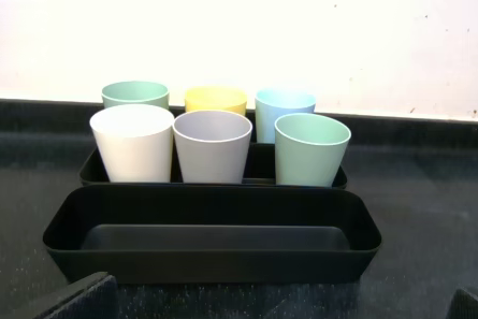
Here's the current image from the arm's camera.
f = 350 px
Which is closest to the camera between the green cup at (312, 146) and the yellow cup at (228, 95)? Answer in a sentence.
From the camera's viewpoint, the closer of the green cup at (312, 146) and the yellow cup at (228, 95) is the green cup.
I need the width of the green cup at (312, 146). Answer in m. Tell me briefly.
The width of the green cup at (312, 146) is 0.066 meters.
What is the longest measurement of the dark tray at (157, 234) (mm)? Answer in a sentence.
Based on the photo, the length of the dark tray at (157, 234) is estimated at 263 millimeters.
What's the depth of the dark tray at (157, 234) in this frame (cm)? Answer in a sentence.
In camera coordinates, the dark tray at (157, 234) has a depth of 32.8 centimeters.
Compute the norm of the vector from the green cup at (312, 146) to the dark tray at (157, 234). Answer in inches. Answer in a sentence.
The 3D distance between the green cup at (312, 146) and the dark tray at (157, 234) comes to 6.6 inches.
